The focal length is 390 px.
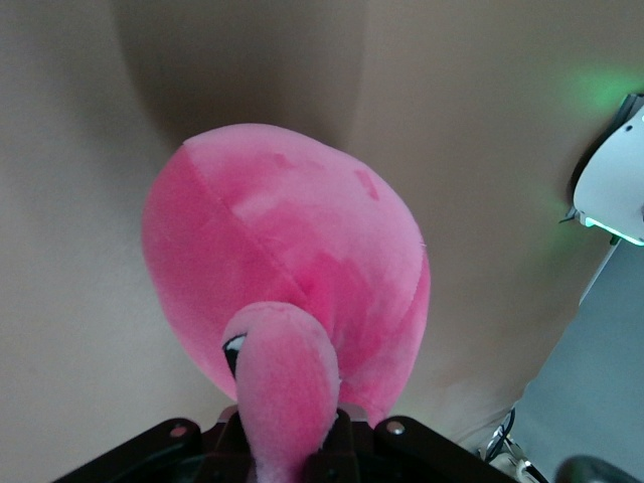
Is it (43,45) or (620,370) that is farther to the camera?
(620,370)

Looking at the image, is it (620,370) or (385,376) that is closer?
(385,376)

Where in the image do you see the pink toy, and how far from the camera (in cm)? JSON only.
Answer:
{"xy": [292, 292], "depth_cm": 14.2}

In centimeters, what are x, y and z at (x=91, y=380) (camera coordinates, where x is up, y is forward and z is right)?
(-13.1, 36.6, -22.1)

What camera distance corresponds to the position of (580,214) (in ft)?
1.79

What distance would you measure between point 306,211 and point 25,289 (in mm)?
254

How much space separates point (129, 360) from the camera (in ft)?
1.22

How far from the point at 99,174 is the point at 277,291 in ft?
0.62

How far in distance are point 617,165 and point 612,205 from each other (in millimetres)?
50

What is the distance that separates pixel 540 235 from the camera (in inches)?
22.47

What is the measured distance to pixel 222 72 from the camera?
0.841 ft

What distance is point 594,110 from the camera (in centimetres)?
45.1

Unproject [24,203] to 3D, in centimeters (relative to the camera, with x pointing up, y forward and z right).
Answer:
(2.6, 25.1, -19.5)

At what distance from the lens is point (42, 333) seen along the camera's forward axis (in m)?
0.31

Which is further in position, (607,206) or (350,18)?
(607,206)

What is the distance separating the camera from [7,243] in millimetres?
261

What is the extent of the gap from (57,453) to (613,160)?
71.9 centimetres

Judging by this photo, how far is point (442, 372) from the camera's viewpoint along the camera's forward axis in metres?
0.71
